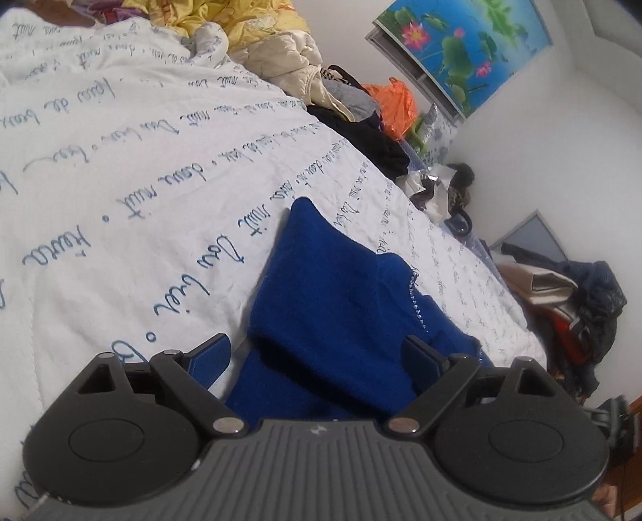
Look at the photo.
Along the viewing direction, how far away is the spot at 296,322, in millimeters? 169 mm
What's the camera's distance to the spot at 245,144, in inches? 11.7 in
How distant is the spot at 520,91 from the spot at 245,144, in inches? 113.5 in
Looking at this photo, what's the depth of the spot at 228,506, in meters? 0.036 m
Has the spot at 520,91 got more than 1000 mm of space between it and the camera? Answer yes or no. yes
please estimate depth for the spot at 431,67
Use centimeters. 175.0 cm
